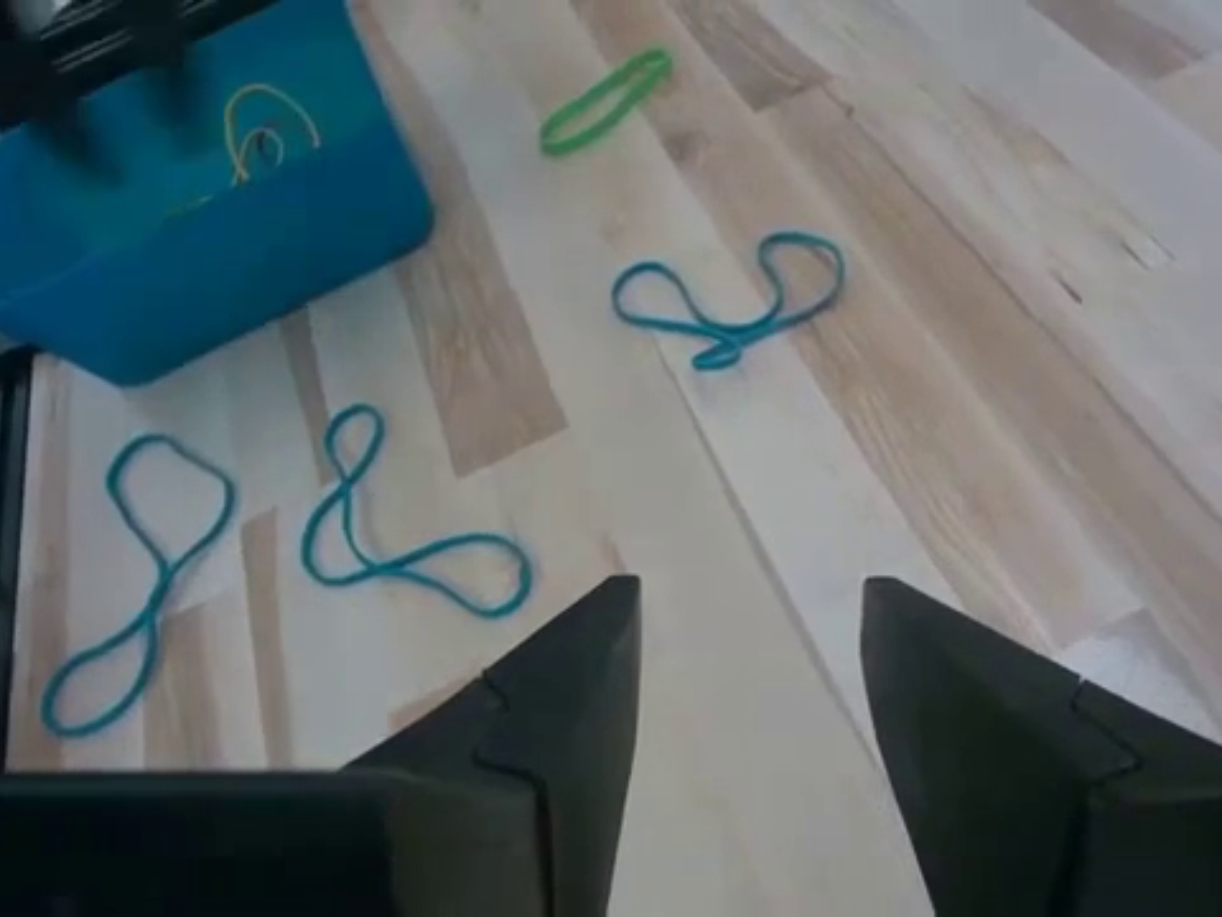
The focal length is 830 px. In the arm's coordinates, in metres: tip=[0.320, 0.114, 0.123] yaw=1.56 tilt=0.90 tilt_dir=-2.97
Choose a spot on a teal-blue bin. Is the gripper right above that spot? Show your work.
Teal-blue bin: pixel (120, 276)
Spot straight below the gripper: (831, 783)
Offset right in the image ≈ -0.260 m
Offset up in the image ≈ 0.189 m
Image right, in the arm's axes = (cos(yaw), sin(yaw)) = (cos(1.56), sin(1.56)) = (0.011, 1.000)
Image up, in the arm's axes = (-sin(yaw), cos(yaw)) = (-1.000, 0.011)
Move = offset right × image right + offset up × image up = -0.260 × (0.011, 1.000) + 0.189 × (-1.000, 0.011) = (-0.192, -0.258) m
Target = tip + move = (0.320, 0.114) + (-0.192, -0.258) = (0.128, -0.144) m
Distance to move = √((-0.192)² + (-0.258)²) = 0.322 m
Lined up (within 0.02 m)? 0.322 ≥ 0.02, so no
